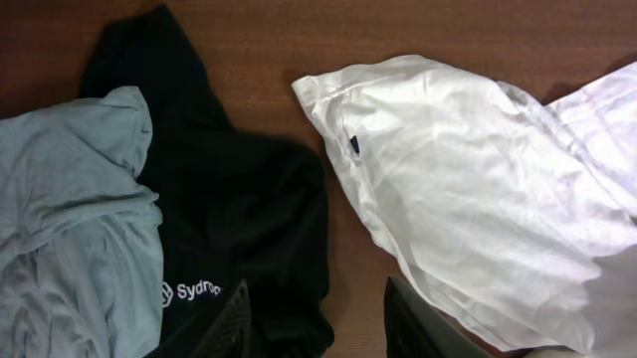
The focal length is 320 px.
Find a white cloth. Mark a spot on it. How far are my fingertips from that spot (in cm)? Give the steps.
Where the fingertips would meet: pixel (315, 293), depth ~ 9.5 cm
White cloth: pixel (505, 230), depth ~ 30.8 cm
Ahead = object depth - fingertip depth = 30.8 - 9.5 = 21.3 cm
Right of the fingertips ~ 18.0 cm
Down from the fingertips ~ 1.5 cm
Straight-line distance = sqrt(ahead**2 + right**2 + down**2) = sqrt(21.3**2 + 18.0**2 + 1.5**2) = 27.9 cm
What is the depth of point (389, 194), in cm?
30.1
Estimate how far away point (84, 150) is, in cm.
24.5
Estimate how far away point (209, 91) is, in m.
0.29
